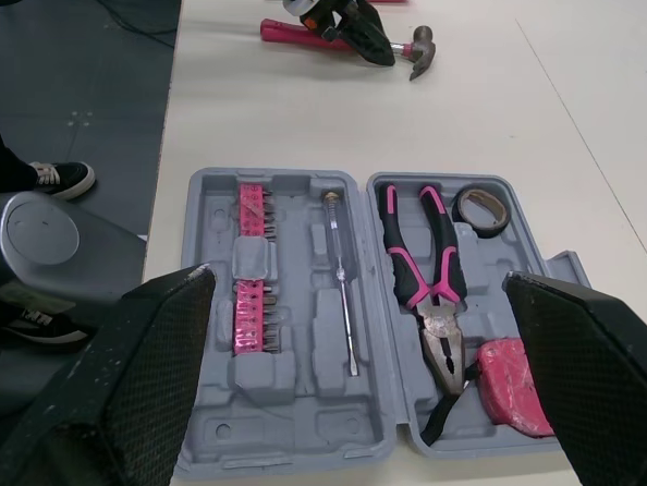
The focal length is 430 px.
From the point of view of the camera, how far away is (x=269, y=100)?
1.269 feet

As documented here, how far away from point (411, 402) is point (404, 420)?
10mm

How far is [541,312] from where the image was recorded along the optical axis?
84 millimetres

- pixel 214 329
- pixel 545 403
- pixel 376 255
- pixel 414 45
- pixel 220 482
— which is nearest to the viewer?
pixel 545 403

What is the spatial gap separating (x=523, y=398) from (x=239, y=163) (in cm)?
25.9

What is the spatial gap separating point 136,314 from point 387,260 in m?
0.227

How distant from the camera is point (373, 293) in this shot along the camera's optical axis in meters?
0.267

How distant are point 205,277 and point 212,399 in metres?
0.159

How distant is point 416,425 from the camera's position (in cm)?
23.0

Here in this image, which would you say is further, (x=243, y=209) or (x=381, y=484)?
(x=243, y=209)

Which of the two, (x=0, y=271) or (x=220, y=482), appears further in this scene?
(x=0, y=271)

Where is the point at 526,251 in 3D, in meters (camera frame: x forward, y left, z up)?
(0.302, -0.147, -0.006)

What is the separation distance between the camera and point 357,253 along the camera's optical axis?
0.921 feet

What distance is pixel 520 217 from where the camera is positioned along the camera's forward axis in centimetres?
31.5

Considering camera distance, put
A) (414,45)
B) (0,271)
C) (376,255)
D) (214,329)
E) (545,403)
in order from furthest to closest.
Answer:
(414,45) > (0,271) > (376,255) > (214,329) > (545,403)

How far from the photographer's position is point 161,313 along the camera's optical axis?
7.1 centimetres

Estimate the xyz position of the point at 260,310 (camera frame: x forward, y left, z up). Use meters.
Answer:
(0.255, 0.038, -0.041)

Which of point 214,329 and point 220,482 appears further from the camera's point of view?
point 214,329

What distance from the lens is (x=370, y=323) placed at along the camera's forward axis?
0.841 feet

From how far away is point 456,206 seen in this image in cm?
32.1

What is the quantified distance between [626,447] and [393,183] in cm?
27.4

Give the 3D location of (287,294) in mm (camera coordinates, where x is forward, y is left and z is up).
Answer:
(270, 23, -33)

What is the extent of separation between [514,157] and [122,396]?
0.396 metres
